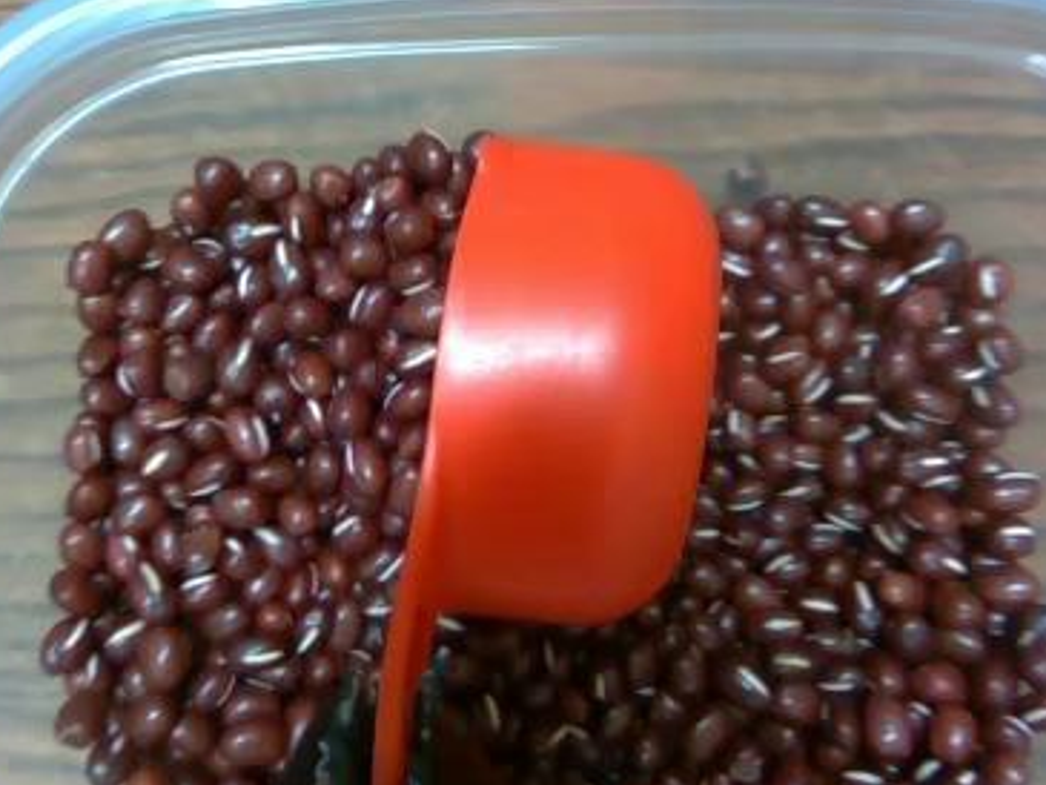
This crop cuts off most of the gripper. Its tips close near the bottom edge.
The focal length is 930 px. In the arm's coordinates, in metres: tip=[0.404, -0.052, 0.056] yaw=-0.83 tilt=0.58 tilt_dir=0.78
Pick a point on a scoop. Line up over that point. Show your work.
Scoop: pixel (583, 290)
Going straight down, the gripper lands at: (425, 664)
Offset right in the picture ~ 0.017 m
Offset up in the picture ~ 0.045 m
Picture right, in the arm's axes = (cos(yaw), sin(yaw)) = (cos(-0.83), sin(-0.83)) = (0.675, -0.738)
Picture up, in the arm's axes = (-sin(yaw), cos(yaw)) = (0.738, 0.675)
Move = offset right * picture right + offset up * picture up = 0.017 * (0.675, -0.738) + 0.045 * (0.738, 0.675) = (0.045, 0.018) m
Goal = tip + move = (0.404, -0.052) + (0.045, 0.018) = (0.449, -0.034) m
Distance to move = sqrt(0.045**2 + 0.018**2) = 0.048 m
Already lined up (within 0.02 m)? 0.048 >= 0.02, so no
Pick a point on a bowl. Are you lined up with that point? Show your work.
Bowl: pixel (984, 70)
Going straight down, the gripper lands at: (425, 664)
Offset right in the picture ~ 0.106 m
Offset up in the picture ~ 0.110 m
Picture right, in the arm's axes = (cos(yaw), sin(yaw)) = (cos(-0.83), sin(-0.83)) = (0.675, -0.738)
Picture up, in the arm's axes = (-sin(yaw), cos(yaw)) = (0.738, 0.675)
Move = offset right * picture right + offset up * picture up = 0.106 * (0.675, -0.738) + 0.110 * (0.738, 0.675) = (0.153, -0.004) m
Goal = tip + move = (0.404, -0.052) + (0.153, -0.004) = (0.557, -0.056) m
Distance to move = sqrt(0.153**2 + (-0.004)**2) = 0.153 m
Lined up (within 0.02 m)? 0.153 >= 0.02, so no
